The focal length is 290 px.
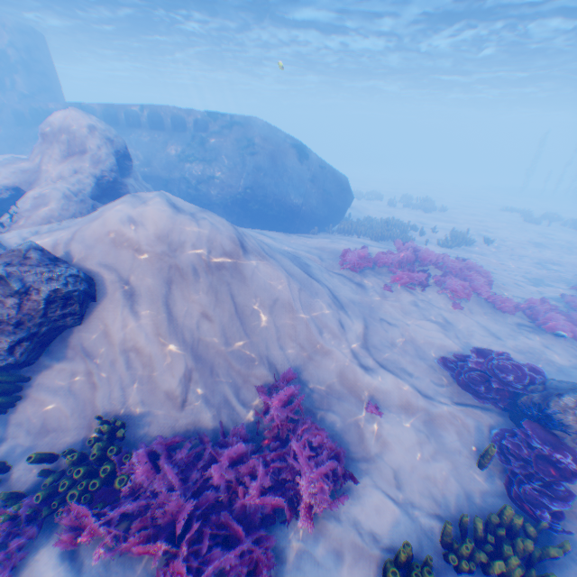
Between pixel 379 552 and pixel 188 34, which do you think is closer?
pixel 379 552

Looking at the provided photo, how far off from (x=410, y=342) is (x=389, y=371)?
173 centimetres

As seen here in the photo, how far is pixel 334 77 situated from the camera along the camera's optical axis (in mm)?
36625

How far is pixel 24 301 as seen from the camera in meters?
5.11

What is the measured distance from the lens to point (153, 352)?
5.85 metres

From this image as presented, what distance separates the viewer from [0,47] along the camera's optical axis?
18.2 meters

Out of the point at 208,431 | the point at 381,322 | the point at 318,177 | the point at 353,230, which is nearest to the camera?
the point at 208,431

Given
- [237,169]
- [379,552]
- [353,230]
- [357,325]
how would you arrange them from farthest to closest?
[353,230], [237,169], [357,325], [379,552]

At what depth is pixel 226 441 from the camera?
5.57 metres

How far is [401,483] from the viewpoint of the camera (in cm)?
545

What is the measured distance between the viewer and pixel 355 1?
1650cm

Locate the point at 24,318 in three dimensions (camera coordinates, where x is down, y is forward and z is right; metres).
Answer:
(0.54, 5.17, -4.73)

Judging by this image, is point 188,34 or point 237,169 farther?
point 188,34

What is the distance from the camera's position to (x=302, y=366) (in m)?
7.16

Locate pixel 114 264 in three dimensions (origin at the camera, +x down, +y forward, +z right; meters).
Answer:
(-0.50, 5.99, -3.60)

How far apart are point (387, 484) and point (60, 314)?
6955 millimetres

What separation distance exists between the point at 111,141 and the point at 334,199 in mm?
11418

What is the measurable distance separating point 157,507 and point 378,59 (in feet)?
117

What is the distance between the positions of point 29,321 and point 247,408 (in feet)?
14.5

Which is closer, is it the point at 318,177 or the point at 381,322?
the point at 381,322

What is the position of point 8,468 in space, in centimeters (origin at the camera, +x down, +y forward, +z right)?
(308, 495, -480)

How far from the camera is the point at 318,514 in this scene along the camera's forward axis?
189 inches

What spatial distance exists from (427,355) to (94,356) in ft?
27.8
